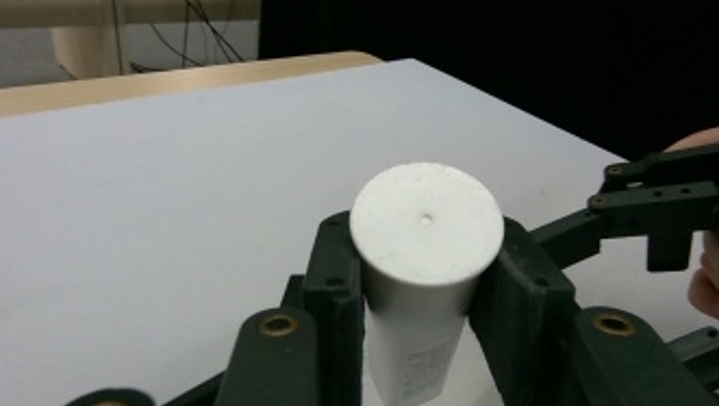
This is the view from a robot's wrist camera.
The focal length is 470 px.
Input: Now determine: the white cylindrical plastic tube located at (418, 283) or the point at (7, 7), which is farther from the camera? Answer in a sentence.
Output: Depth comparison of the white cylindrical plastic tube located at (418, 283) and the point at (7, 7): the farther is the point at (7, 7).
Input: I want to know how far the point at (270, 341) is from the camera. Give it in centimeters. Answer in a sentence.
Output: The range from the camera to the point at (270, 341) is 6.7 centimeters.
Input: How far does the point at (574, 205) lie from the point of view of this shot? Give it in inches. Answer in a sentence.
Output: From the viewpoint of this photo, the point at (574, 205) is 15.3 inches away.
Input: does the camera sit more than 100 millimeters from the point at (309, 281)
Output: no
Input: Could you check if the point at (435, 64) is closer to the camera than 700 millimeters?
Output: no
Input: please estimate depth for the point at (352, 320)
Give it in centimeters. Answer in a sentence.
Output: In camera coordinates, the point at (352, 320) has a depth of 7.6 centimeters.
